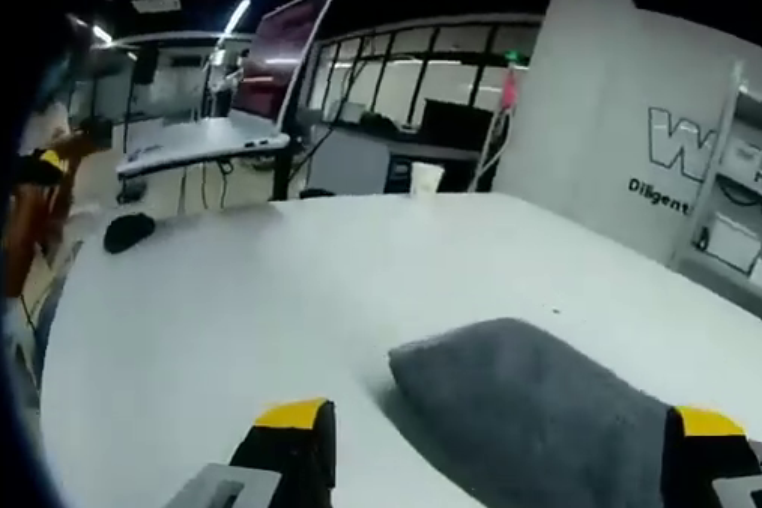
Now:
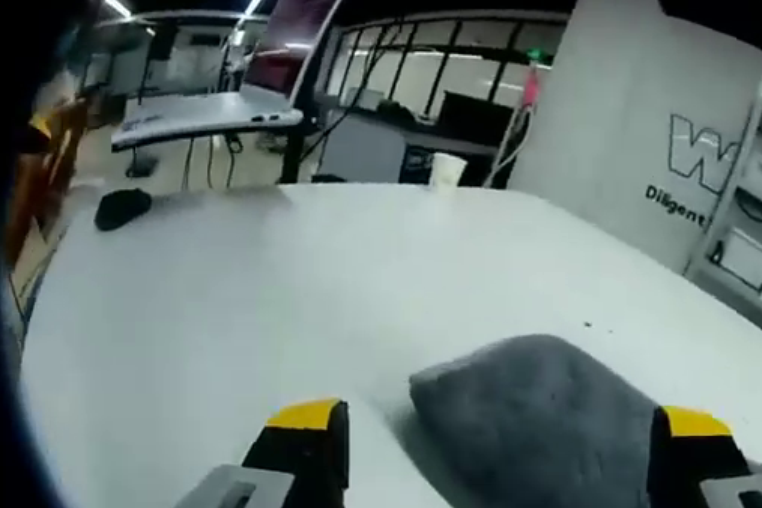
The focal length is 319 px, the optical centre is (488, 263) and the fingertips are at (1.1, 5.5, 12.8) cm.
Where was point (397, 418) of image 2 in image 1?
[378, 389]
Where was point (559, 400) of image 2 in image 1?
[525, 377]
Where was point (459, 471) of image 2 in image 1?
[437, 434]
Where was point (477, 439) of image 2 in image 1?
[452, 407]
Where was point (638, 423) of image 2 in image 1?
[613, 399]
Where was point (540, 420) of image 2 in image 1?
[507, 391]
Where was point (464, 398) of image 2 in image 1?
[438, 371]
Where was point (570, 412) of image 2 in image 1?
[536, 388]
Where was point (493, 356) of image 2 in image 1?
[460, 338]
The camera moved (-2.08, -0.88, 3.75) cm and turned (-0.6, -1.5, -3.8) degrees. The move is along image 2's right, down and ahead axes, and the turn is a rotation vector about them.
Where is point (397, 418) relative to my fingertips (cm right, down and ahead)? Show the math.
In image 1: (378, 389)
Lens distortion: too large to triangulate
Estimated depth: about 18.1 cm
Right of the camera: about -5.8 cm
Down from the camera: about 9.9 cm
Offset = (right, down, depth) - fingertips = (-5.8, 9.9, 18.1) - (1.1, 5.5, 12.8) = (-6.9, 4.4, 5.3) cm
Would closing now pinch that exact spot? no
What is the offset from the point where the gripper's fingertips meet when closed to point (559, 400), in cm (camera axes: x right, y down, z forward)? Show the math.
In image 1: (525, 377)
Lens distortion: too large to triangulate
Estimated depth: about 21.4 cm
Right of the camera: about 5.2 cm
Down from the camera: about 10.0 cm
Offset = (right, down, depth) - fingertips = (5.2, 10.0, 21.4) - (1.1, 5.5, 12.8) = (4.1, 4.5, 8.6) cm
Would closing now pinch that exact spot? no
